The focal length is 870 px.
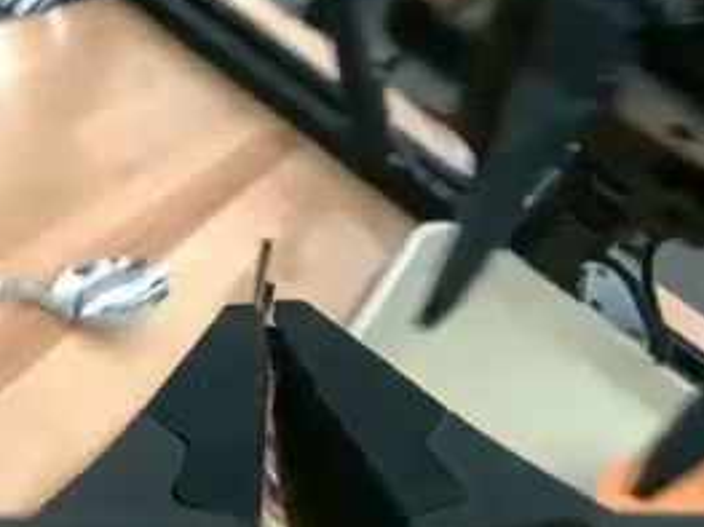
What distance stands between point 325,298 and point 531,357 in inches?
5.39

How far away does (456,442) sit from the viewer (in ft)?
0.239

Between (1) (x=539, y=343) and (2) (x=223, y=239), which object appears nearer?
(2) (x=223, y=239)

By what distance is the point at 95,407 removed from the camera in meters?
0.327

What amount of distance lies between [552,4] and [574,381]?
1.249 ft

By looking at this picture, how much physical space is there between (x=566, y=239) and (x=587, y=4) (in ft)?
1.299

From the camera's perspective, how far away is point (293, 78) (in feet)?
2.009

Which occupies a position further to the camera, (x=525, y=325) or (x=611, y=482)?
(x=525, y=325)

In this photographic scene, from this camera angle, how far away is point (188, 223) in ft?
1.470

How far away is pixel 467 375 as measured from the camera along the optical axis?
486 millimetres

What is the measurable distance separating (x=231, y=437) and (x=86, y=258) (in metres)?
0.333

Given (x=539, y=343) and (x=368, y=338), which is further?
(x=539, y=343)

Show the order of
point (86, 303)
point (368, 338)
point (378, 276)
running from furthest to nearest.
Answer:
point (378, 276) > point (368, 338) > point (86, 303)

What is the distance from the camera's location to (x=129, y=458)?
2.57 inches

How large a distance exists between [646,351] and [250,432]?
1.784 ft

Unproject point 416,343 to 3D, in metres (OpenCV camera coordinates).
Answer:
(0.031, 0.042, 0.479)

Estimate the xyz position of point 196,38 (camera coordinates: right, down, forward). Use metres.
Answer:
(-0.109, -0.159, 0.594)

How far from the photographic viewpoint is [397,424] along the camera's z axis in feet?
0.248

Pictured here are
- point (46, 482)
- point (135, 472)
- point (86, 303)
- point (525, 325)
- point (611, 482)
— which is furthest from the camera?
point (525, 325)

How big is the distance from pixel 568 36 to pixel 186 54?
0.441 meters

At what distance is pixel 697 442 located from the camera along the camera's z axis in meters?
0.166

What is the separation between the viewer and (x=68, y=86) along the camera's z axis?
18.69 inches

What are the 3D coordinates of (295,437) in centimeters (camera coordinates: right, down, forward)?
(-0.6, 1.7, 8.7)
